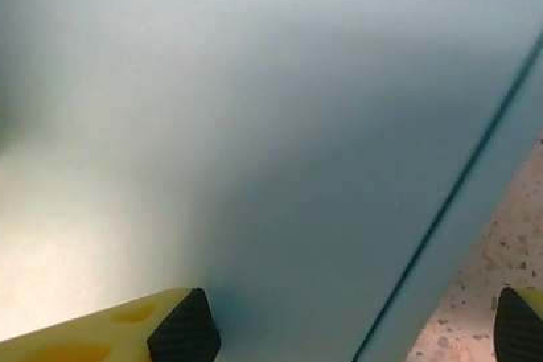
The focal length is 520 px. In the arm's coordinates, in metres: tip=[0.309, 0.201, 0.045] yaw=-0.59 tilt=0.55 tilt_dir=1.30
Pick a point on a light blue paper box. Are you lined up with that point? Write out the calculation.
Light blue paper box: at (238, 85)
Spot straight below the gripper: (351, 315)
Offset right in the picture ≈ -0.020 m
Offset up in the picture ≈ 0.042 m
Picture right, in the arm's axes = (cos(yaw), sin(yaw)) = (cos(-0.59), sin(-0.59)) = (0.831, -0.556)
Picture up, in the arm's axes = (-sin(yaw), cos(yaw)) = (0.556, 0.831)
Move = offset right × picture right + offset up × picture up = -0.020 × (0.831, -0.556) + 0.042 × (0.556, 0.831) = (0.007, 0.046) m
Target = tip + move = (0.309, 0.201) + (0.007, 0.046) = (0.316, 0.247) m
Distance to move = √(0.007² + 0.046²) = 0.047 m
Lined up (within 0.02 m)? 0.047 ≥ 0.02, so no
